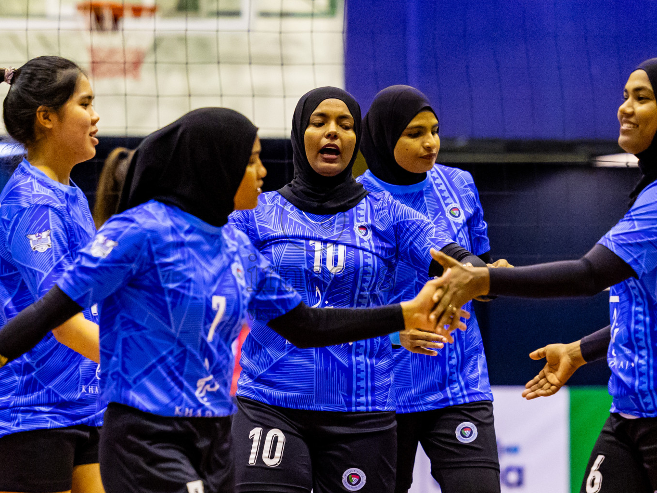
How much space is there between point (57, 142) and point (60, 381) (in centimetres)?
85

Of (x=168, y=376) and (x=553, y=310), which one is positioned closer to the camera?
(x=168, y=376)

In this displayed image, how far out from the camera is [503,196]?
1135cm

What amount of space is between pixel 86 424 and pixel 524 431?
13.6 feet

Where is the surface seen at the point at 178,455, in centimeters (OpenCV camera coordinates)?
(-37, 51, 416)

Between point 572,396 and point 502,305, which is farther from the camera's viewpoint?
point 502,305

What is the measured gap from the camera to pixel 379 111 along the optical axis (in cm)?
717

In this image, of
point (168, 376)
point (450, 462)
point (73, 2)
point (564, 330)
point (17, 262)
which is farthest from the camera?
point (73, 2)

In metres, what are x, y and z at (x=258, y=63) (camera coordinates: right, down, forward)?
(-0.61, -1.59, 14.81)

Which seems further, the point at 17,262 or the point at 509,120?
the point at 509,120

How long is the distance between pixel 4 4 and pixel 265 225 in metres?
9.76

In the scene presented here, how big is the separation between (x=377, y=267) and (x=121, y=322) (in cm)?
179

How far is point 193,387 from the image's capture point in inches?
166

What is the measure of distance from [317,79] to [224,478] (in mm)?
9751

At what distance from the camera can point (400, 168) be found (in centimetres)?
693

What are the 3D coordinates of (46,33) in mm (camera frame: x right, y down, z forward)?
(-2361, -1783, 14193)

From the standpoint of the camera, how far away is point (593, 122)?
39.7 ft

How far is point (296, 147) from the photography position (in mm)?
6425

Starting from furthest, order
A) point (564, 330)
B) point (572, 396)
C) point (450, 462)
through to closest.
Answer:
1. point (564, 330)
2. point (572, 396)
3. point (450, 462)

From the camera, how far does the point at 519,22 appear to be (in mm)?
12420

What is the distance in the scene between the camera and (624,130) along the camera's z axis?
5.67m

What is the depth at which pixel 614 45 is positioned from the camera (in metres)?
12.4

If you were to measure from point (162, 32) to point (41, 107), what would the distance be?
29.2ft
